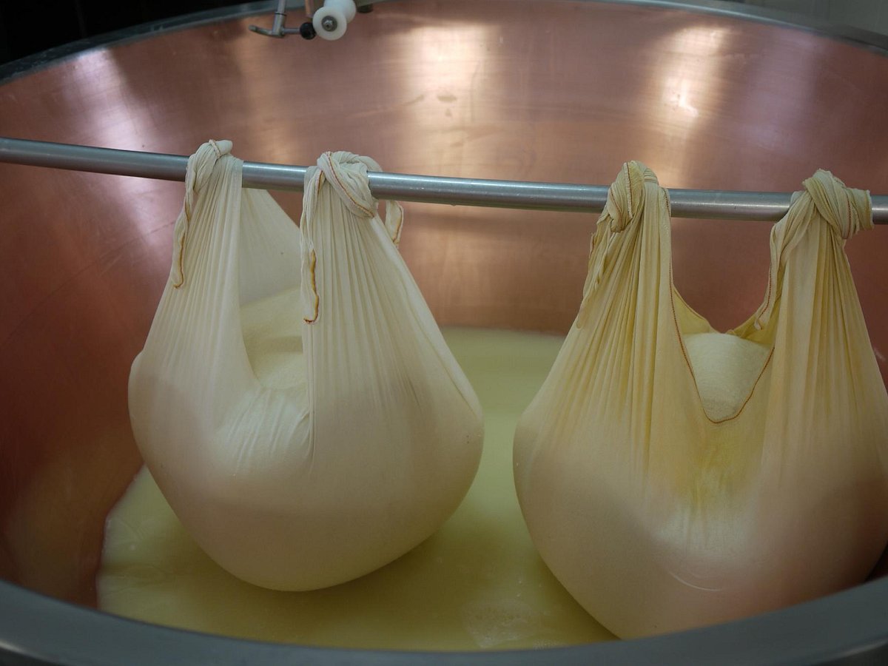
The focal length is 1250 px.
The hanging cloth bundle located at (314, 400) less wide than 18 cm?
No
How long is the hanging cloth bundle located at (314, 400) at its longest point? [cm]
About 60 cm
